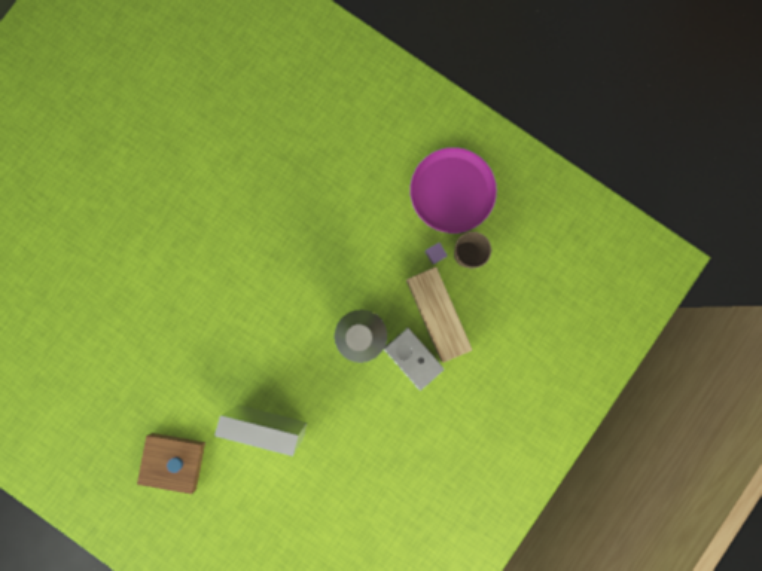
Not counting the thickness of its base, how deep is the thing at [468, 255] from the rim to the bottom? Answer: approximately 5 centimeters
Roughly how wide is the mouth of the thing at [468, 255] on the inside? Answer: approximately 5 centimeters
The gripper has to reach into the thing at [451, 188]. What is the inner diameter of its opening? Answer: approximately 13 centimeters
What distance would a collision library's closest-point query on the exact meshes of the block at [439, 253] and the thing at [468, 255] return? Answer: approximately 1 centimeter
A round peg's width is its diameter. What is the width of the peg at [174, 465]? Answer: approximately 2 centimeters
